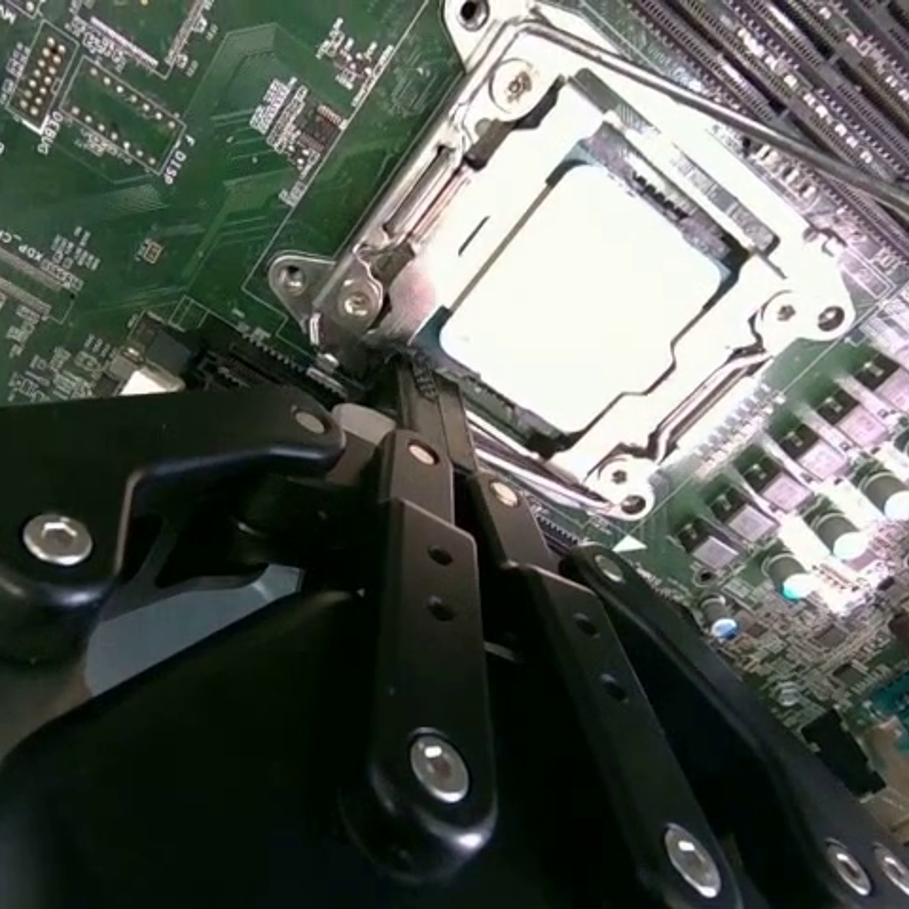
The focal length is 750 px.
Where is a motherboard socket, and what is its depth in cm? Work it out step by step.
Pixel: (586, 313)
Opposite edges: (495, 391), (685, 111)
Span in pixels = sqrt((685 - 495)^2 + (391 - 111)^2) = 338 px
Actual span ≈ 6.1 cm
Distance = focal length * actual span / span in pixels = 750 * 6.1 / 338 = 13.5 cm
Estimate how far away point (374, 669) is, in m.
0.07
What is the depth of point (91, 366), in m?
0.16
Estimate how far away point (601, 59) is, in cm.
12.7
